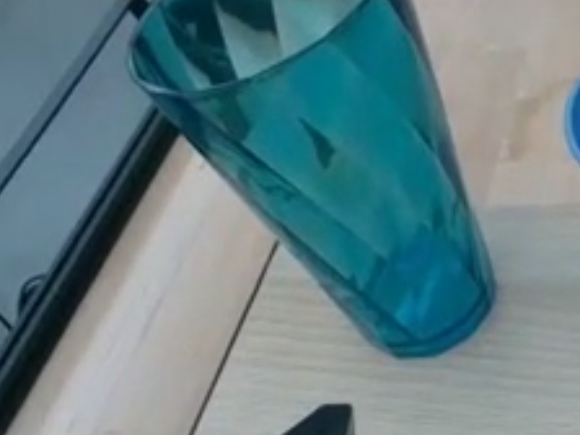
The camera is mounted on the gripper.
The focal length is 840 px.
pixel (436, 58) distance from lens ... 0.558 m
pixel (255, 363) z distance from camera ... 0.382 m
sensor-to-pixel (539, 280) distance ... 0.340 m
